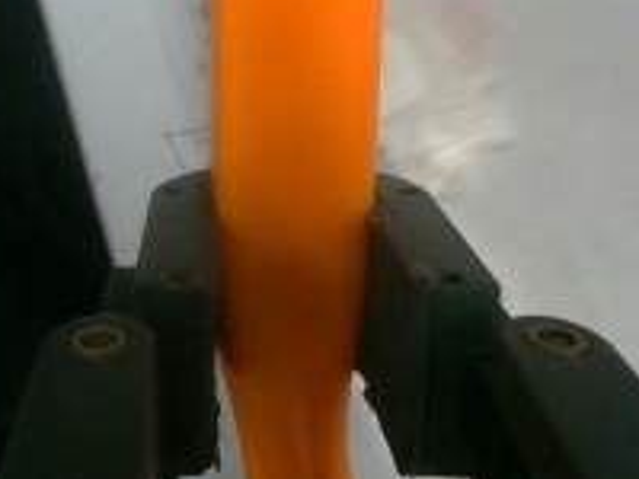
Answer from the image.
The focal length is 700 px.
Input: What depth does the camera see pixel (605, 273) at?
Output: About 17.4 cm.
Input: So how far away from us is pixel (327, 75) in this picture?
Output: It's about 8.5 cm away.
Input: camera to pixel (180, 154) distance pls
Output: That's 18.7 cm.
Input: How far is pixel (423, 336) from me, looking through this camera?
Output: Looks like 7.8 cm.
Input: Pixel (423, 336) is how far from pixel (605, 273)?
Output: Roughly 11.0 cm.
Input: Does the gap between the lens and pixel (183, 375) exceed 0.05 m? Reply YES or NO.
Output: YES
